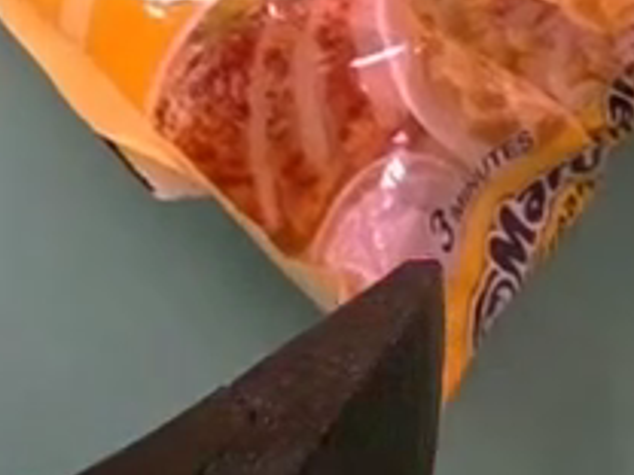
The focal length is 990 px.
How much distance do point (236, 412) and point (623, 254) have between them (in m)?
0.099

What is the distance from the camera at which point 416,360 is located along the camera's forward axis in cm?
9.1

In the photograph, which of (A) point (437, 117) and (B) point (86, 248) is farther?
(B) point (86, 248)

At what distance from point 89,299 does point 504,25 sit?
0.236 feet

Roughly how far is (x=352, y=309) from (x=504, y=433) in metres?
0.061

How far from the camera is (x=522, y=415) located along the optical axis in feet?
0.482

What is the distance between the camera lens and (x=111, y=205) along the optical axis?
0.161 meters

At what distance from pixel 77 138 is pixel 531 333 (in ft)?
0.253

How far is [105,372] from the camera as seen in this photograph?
15.1 centimetres

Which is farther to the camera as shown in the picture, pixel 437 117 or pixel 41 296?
pixel 41 296

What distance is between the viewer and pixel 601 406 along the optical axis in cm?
14.7

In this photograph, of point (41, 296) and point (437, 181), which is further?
point (41, 296)

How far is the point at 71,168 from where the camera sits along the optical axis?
16.3 centimetres

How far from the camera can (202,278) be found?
0.512ft

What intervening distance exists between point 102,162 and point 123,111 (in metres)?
0.028

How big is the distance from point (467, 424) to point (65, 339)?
58 millimetres

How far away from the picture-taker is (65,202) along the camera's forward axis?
16.1cm

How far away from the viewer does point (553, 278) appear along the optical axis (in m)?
0.155

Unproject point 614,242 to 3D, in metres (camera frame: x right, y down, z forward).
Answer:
(0.048, 0.001, 0.157)

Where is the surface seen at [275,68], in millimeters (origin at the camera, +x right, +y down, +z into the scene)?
(-5, -22, 132)

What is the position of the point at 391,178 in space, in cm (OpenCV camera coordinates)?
(1.0, -0.8, 12.8)
